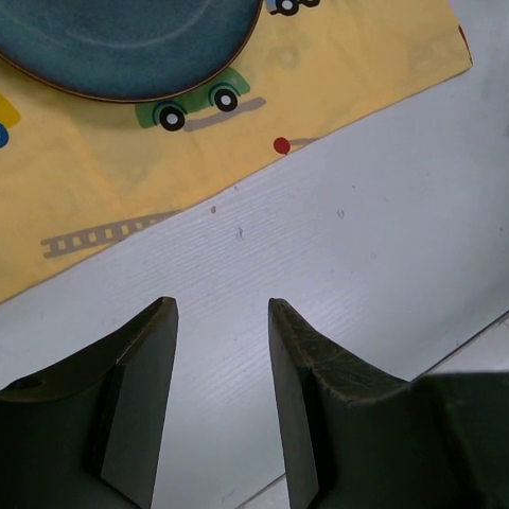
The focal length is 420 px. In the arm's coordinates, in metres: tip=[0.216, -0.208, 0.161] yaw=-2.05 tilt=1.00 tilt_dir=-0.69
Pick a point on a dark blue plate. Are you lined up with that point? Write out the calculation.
Dark blue plate: at (111, 50)
Going straight down, the gripper lands at: (163, 299)
Gap right in the picture ≈ -0.038 m
Gap up in the picture ≈ 0.167 m
Picture right, in the arm's axes = (cos(yaw), sin(yaw)) = (cos(-2.05), sin(-2.05)) = (-0.461, -0.887)
Picture up, in the arm's axes = (-sin(yaw), cos(yaw)) = (0.887, -0.461)
Move = gap right * picture right + gap up * picture up = -0.038 * (-0.461, -0.887) + 0.167 * (0.887, -0.461) = (0.166, -0.043) m
Goal = tip + move = (0.216, -0.208) + (0.166, -0.043) = (0.382, -0.251) m
Length of the move = sqrt(0.166^2 + (-0.043)^2) = 0.171 m
Lined up (within 0.02 m)? 0.171 >= 0.02, so no
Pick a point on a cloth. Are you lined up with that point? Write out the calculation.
Cloth: at (22, 175)
Going straight down, the gripper lands at: (163, 299)
Gap right in the picture ≈ -0.092 m
Gap up in the picture ≈ 0.080 m
Picture right, in the arm's axes = (cos(yaw), sin(yaw)) = (cos(-2.05), sin(-2.05)) = (-0.461, -0.887)
Picture up, in the arm's axes = (-sin(yaw), cos(yaw)) = (0.887, -0.461)
Move = gap right * picture right + gap up * picture up = -0.092 * (-0.461, -0.887) + 0.080 * (0.887, -0.461) = (0.113, 0.045) m
Goal = tip + move = (0.216, -0.208) + (0.113, 0.045) = (0.329, -0.163) m
Length of the move = sqrt(0.113^2 + 0.045^2) = 0.122 m
Lined up (within 0.02 m)? 0.122 >= 0.02, so no
